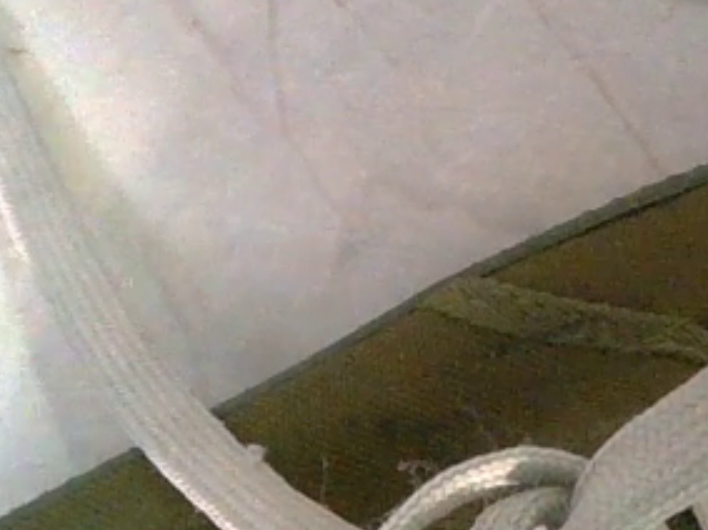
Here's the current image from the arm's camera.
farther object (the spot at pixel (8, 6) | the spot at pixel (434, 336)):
The spot at pixel (8, 6).
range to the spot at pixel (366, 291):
17.7 cm.
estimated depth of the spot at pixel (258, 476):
13.7 cm.
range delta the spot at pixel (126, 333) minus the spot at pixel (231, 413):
2.9 cm.
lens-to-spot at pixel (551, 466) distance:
11.0 cm.
